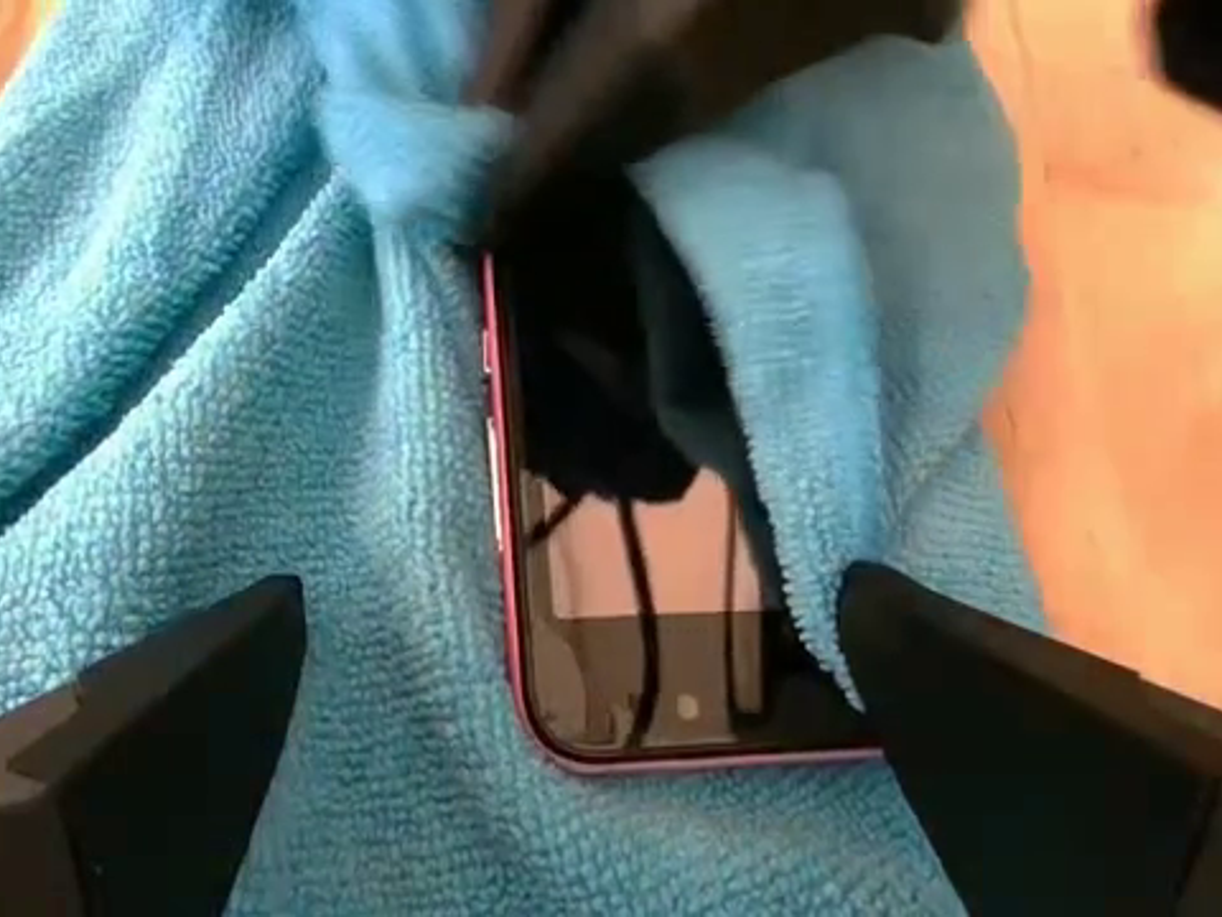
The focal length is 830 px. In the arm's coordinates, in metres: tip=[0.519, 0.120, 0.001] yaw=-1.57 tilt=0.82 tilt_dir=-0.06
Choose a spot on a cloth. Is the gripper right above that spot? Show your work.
Cloth: pixel (138, 436)
Spot straight below the gripper: (572, 621)
Error right in the picture ≈ -0.062 m
Error up in the picture ≈ 0.024 m
Picture right, in the arm's axes = (cos(yaw), sin(yaw)) = (cos(-1.57), sin(-1.57)) = (0.001, -1.000)
Picture up, in the arm's axes = (-sin(yaw), cos(yaw)) = (1.000, 0.001)
Move = error right * picture right + error up * picture up = -0.062 * (0.001, -1.000) + 0.024 * (1.000, 0.001) = (0.024, 0.062) m
Target = tip + move = (0.519, 0.120) + (0.024, 0.062) = (0.543, 0.182) m
Length of the move = sqrt(0.024^2 + 0.062^2) = 0.066 m
Lined up (within 0.02 m)? 0.066 >= 0.02, so no
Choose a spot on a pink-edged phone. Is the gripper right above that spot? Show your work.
Pink-edged phone: pixel (660, 587)
Spot straight below the gripper: (572, 621)
Error right in the picture ≈ 0.012 m
Error up in the picture ≈ 0.005 m
Picture right, in the arm's axes = (cos(yaw), sin(yaw)) = (cos(-1.57), sin(-1.57)) = (0.001, -1.000)
Picture up, in the arm's axes = (-sin(yaw), cos(yaw)) = (1.000, 0.001)
Move = error right * picture right + error up * picture up = 0.012 * (0.001, -1.000) + 0.005 * (1.000, 0.001) = (0.005, -0.012) m
Target = tip + move = (0.519, 0.120) + (0.005, -0.012) = (0.524, 0.108) m
Length of the move = sqrt(0.005^2 + (-0.012)^2) = 0.013 m
Lined up (within 0.02 m)? 0.013 < 0.02, so yes
